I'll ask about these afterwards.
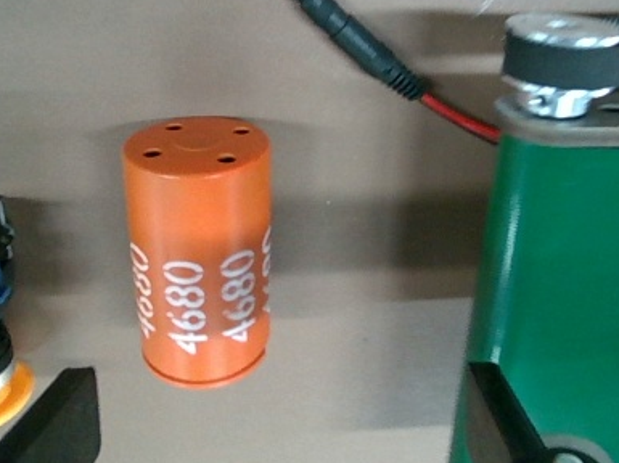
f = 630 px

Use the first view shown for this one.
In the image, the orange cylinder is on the left.
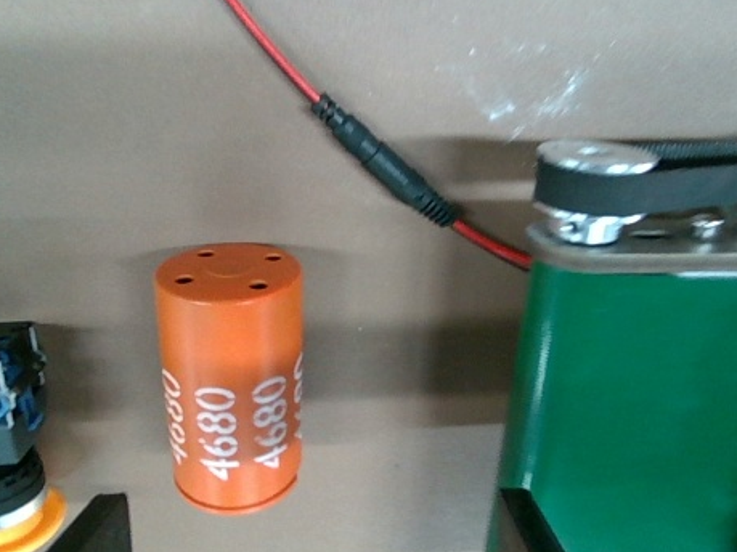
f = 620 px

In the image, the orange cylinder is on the left.
